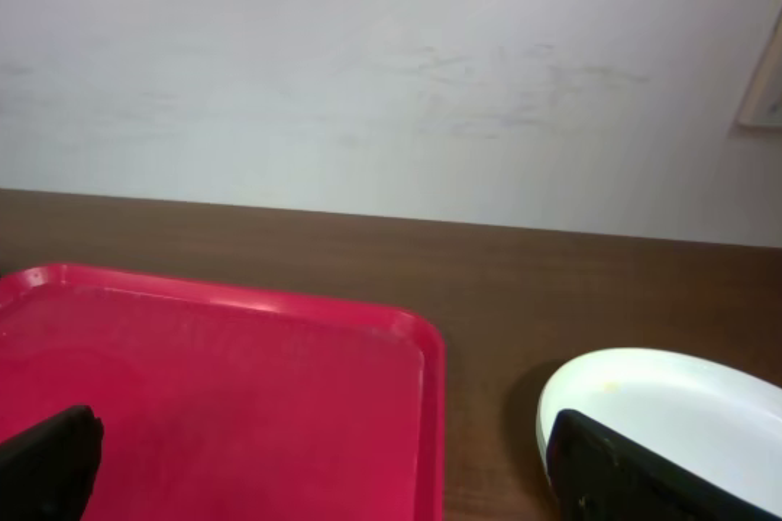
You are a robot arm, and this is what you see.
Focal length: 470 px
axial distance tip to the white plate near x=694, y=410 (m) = 0.177
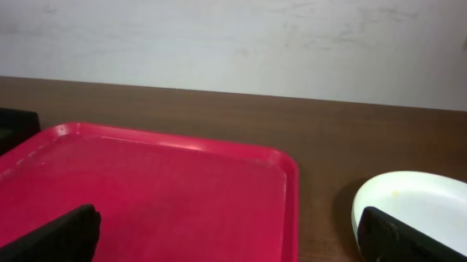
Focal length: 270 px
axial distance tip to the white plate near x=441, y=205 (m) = 0.179
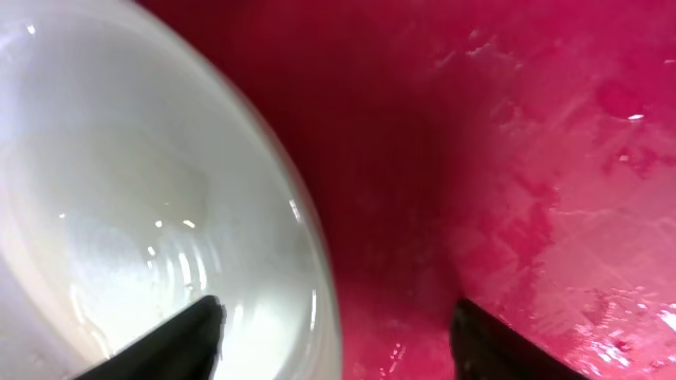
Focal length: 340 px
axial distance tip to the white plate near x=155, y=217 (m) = 0.026
